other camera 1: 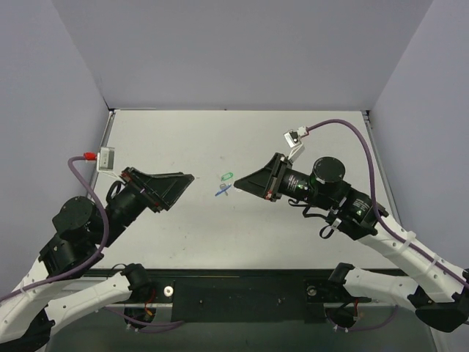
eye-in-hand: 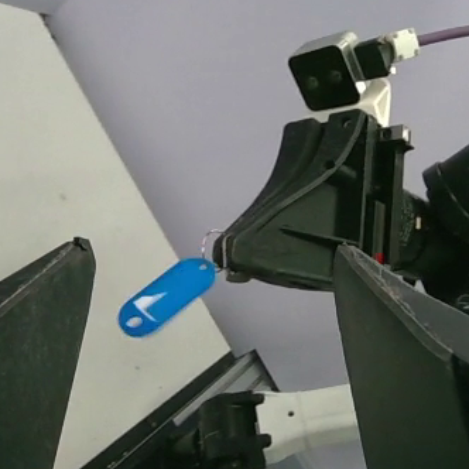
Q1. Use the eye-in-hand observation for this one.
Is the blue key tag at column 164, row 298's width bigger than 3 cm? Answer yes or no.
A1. No

